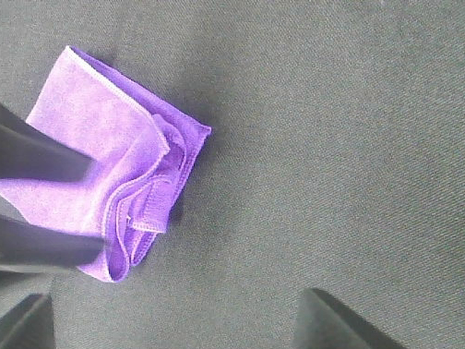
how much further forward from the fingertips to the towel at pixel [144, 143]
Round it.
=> roughly 10 in
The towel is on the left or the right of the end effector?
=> left
